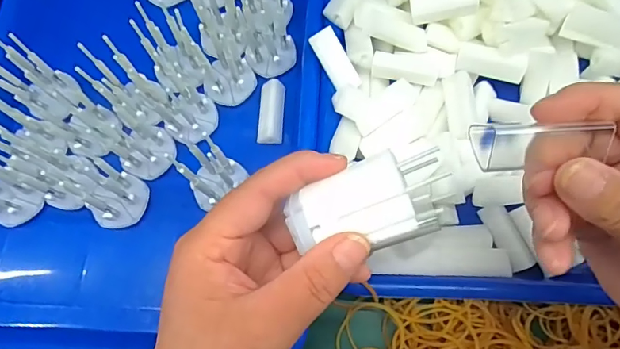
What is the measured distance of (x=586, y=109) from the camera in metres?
0.178

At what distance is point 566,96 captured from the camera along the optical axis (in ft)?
0.587

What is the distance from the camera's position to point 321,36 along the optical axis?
1.013 ft

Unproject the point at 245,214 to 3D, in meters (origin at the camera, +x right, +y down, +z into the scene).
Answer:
(-0.029, 0.018, 0.203)

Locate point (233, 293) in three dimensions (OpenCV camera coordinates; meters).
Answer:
(-0.033, 0.051, 0.196)

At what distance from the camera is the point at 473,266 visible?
282 millimetres

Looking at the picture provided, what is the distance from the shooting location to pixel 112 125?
335 mm

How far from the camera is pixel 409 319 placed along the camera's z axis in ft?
0.918

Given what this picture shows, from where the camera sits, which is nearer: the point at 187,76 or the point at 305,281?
the point at 305,281

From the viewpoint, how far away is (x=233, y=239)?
202mm

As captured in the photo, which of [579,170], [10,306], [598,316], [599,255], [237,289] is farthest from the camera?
[10,306]

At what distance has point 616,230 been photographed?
17.4 centimetres

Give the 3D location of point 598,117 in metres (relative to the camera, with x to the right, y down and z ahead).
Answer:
(0.115, -0.023, 0.179)

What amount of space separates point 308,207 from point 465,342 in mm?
141

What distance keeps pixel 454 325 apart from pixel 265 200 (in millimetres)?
149

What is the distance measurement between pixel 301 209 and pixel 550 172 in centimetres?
10.3

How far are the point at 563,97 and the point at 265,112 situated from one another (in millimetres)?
202

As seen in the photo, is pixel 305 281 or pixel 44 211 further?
pixel 44 211

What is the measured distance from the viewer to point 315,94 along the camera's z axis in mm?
317

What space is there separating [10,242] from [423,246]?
0.933ft

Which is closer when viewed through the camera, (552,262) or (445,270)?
(552,262)

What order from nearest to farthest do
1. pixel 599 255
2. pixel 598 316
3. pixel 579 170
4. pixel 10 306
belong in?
pixel 579 170 → pixel 599 255 → pixel 598 316 → pixel 10 306

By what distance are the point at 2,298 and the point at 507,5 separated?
39.1 centimetres
